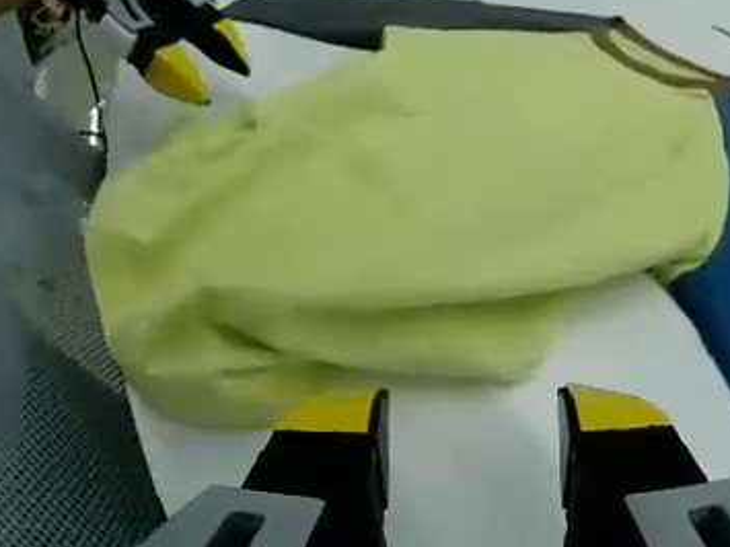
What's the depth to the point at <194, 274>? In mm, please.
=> Roughly 201 millimeters
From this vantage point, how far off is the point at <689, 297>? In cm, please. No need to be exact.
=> Roughly 14 centimeters
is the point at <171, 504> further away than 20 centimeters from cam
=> Nope
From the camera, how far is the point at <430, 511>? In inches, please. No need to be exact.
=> Roughly 5 inches
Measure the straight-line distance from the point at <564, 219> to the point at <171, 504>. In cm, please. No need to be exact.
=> Roughly 20 centimeters
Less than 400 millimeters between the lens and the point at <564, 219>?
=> Yep
